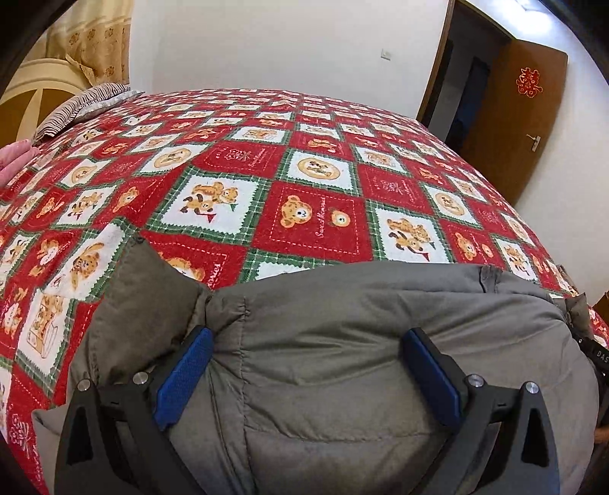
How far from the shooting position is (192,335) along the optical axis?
9.0cm

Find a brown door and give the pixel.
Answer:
(514, 114)

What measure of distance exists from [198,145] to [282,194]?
0.18 meters

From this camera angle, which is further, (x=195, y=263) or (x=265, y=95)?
(x=265, y=95)

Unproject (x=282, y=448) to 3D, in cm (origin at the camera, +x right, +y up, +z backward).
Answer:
(-1.0, -7.2, -7.0)

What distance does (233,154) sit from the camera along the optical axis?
254 mm

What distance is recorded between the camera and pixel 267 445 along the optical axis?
0.07 metres

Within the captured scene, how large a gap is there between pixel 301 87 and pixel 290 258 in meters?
2.01

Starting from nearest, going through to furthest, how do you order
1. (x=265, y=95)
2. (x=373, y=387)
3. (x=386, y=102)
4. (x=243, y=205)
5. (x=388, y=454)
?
1. (x=388, y=454)
2. (x=373, y=387)
3. (x=243, y=205)
4. (x=265, y=95)
5. (x=386, y=102)

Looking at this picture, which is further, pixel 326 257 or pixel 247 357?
pixel 326 257

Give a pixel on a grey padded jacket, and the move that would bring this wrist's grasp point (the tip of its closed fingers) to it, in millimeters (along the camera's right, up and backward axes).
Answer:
(343, 324), offset (17, 6, 24)

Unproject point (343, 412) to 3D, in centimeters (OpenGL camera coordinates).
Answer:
(1.5, -6.2, -8.2)

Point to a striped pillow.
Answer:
(84, 103)

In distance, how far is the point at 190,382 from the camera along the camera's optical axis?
3.01 inches

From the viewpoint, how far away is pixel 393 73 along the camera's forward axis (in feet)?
4.59

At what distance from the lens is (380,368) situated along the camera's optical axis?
10.0cm

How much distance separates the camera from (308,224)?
18.4 centimetres

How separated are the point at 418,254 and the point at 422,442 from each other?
151 millimetres

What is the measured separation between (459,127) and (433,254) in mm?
3886

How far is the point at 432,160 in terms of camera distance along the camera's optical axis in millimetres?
410
